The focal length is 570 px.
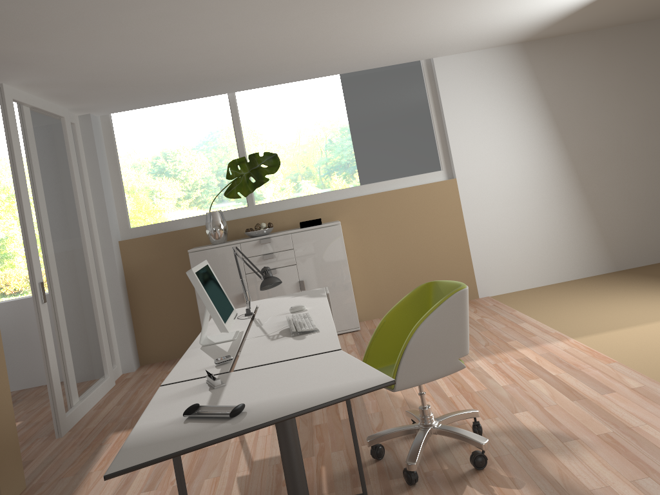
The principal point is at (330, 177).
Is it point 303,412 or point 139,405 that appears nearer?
point 303,412

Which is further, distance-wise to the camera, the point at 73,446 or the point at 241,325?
the point at 73,446

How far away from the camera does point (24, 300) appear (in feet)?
19.1

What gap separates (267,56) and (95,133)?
2.17m

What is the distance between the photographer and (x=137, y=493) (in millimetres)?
3014

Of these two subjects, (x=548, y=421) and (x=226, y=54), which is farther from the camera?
(x=226, y=54)

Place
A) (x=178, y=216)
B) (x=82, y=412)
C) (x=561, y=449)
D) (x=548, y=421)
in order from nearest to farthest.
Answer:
(x=561, y=449) → (x=548, y=421) → (x=82, y=412) → (x=178, y=216)

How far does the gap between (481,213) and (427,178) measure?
69cm

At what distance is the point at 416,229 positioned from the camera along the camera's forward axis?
19.9ft

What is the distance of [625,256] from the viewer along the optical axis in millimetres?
6157

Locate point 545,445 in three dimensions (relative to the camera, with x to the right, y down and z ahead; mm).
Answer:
(1037, 1287, 2727)

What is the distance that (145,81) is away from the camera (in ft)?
16.1

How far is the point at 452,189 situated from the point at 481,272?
0.94 m

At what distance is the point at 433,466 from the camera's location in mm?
2723

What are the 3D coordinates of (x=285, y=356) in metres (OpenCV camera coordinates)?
(-0.20, 0.81, 2.56)

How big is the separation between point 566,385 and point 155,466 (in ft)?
8.11

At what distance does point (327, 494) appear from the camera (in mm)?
2650

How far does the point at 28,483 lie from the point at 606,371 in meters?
3.56

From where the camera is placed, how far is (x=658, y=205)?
6201 mm

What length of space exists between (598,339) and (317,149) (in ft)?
10.7

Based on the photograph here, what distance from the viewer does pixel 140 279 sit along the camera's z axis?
5.88 m

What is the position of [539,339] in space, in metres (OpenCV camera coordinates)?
(1.60, 1.23, 4.32)

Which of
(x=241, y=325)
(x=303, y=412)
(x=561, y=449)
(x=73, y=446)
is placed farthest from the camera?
(x=73, y=446)
